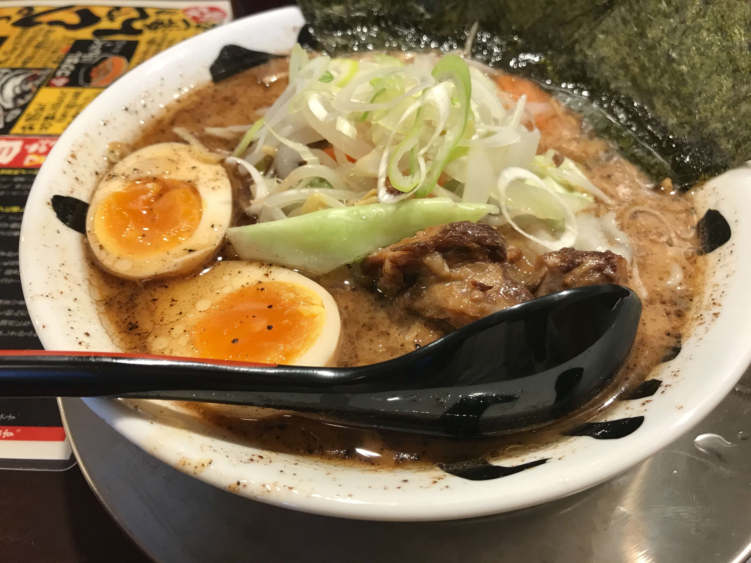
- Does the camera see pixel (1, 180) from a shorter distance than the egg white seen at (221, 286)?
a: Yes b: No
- b
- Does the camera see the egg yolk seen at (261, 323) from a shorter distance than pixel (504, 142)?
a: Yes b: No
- a
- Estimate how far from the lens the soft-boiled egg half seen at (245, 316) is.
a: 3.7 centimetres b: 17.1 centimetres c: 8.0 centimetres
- b
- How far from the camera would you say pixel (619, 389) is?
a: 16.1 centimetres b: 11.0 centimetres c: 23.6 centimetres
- a
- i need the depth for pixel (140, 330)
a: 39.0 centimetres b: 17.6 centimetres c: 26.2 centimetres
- b
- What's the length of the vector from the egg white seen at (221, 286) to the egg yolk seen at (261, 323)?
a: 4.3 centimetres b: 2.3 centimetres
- b
